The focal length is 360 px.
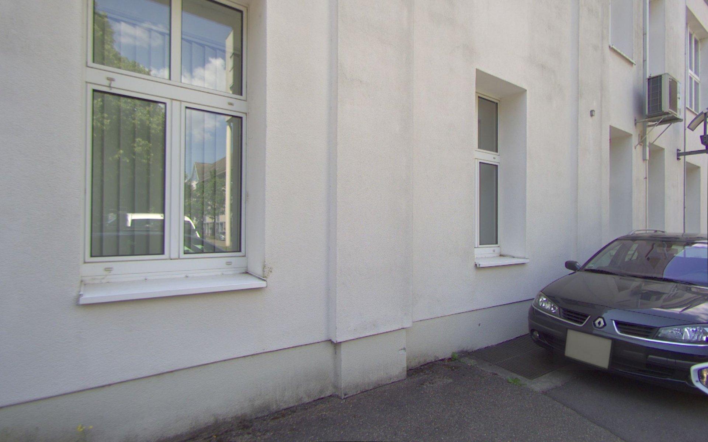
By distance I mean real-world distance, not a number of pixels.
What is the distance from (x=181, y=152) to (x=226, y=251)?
949mm

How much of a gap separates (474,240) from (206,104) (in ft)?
12.4

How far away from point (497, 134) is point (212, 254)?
421 cm

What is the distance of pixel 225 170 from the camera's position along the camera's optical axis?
11.7 feet

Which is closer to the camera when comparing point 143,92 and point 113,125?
point 143,92

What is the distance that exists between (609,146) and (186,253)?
8.35 m

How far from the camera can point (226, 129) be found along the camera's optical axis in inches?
141

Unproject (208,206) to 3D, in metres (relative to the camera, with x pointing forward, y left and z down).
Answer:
(3.48, 1.42, -0.16)

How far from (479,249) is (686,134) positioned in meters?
9.74

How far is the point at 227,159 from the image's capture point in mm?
3212

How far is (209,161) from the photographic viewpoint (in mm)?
3475

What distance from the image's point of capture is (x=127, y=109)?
305cm

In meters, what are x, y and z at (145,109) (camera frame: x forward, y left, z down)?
(3.16, 1.83, -0.95)

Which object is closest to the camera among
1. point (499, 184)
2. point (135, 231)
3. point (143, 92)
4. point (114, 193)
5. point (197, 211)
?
point (143, 92)

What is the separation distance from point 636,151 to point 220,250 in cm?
854

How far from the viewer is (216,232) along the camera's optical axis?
3529 millimetres

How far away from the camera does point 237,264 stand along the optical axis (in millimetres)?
3111

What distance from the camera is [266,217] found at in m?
2.84

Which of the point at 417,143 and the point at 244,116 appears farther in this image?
the point at 417,143

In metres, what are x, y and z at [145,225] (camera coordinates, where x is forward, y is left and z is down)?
(3.11, 1.81, 0.02)

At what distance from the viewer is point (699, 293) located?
11.0 feet

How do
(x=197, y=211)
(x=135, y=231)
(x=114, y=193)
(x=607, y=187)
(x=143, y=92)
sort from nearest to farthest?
1. (x=143, y=92)
2. (x=114, y=193)
3. (x=135, y=231)
4. (x=197, y=211)
5. (x=607, y=187)
